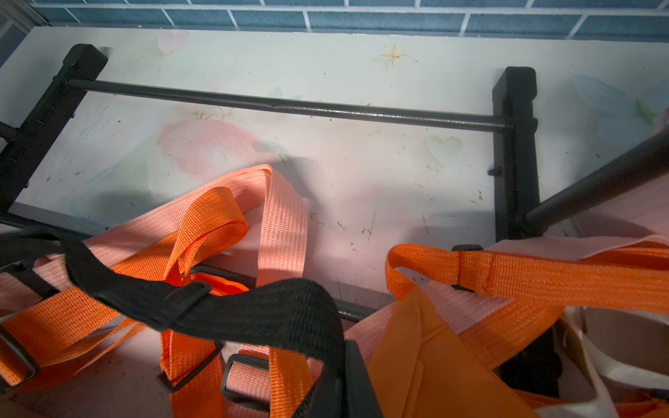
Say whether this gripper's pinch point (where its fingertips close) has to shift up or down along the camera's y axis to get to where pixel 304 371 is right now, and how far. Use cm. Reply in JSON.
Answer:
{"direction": "down", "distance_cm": 3.5}

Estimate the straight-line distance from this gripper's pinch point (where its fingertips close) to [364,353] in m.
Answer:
0.073

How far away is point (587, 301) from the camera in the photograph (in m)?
0.139

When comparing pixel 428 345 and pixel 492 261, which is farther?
pixel 492 261

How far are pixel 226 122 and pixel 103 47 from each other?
287 mm

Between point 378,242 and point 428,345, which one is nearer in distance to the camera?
point 428,345

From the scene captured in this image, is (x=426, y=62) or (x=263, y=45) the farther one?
(x=263, y=45)

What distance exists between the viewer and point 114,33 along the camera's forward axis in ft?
1.250

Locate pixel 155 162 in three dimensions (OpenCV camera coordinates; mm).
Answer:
(-220, -61, 283)

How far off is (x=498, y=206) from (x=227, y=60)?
0.376 meters

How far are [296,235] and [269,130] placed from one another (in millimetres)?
145

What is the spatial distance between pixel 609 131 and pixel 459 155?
141 mm

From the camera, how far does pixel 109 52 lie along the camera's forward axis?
0.367 metres

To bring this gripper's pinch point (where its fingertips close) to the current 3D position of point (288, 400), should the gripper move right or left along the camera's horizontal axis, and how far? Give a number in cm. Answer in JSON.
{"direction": "left", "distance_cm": 2.7}

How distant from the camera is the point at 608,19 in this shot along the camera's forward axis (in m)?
0.253

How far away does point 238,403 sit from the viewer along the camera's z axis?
17.1 cm

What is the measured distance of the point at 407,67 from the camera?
28.5 cm

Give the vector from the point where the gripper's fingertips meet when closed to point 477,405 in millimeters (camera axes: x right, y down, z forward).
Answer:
(65, 32, 15)

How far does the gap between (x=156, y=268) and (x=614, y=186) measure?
323 millimetres

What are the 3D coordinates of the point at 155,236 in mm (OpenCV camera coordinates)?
(-168, 17, 216)

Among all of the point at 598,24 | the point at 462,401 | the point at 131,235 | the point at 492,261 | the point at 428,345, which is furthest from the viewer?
the point at 598,24

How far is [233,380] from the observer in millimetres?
174

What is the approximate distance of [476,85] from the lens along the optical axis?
0.866 ft

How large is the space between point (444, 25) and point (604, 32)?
0.558ft

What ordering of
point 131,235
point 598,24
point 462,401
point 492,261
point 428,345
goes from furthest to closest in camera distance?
point 598,24 > point 131,235 > point 492,261 > point 428,345 > point 462,401

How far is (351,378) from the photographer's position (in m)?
0.073

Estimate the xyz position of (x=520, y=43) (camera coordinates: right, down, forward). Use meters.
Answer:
(0.215, -0.191, 0.277)
